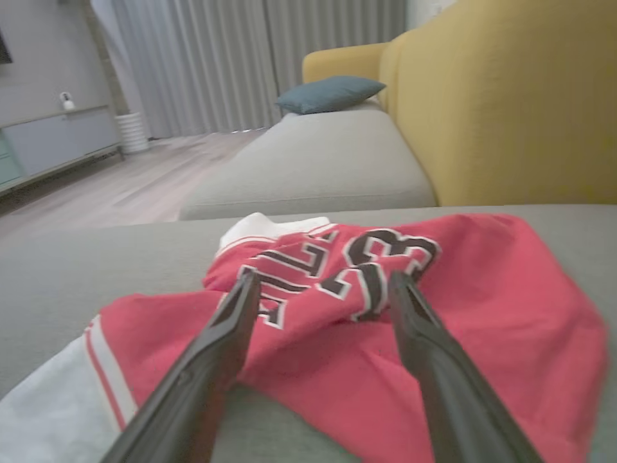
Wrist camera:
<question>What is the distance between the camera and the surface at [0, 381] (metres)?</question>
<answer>0.236</answer>
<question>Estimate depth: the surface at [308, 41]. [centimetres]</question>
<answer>339.2</answer>
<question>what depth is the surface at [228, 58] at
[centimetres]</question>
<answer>356.7</answer>
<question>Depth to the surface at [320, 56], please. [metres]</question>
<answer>2.709</answer>
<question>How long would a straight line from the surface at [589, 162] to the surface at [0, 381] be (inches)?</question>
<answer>29.7</answer>
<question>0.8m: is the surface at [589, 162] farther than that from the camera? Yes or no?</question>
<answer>no</answer>
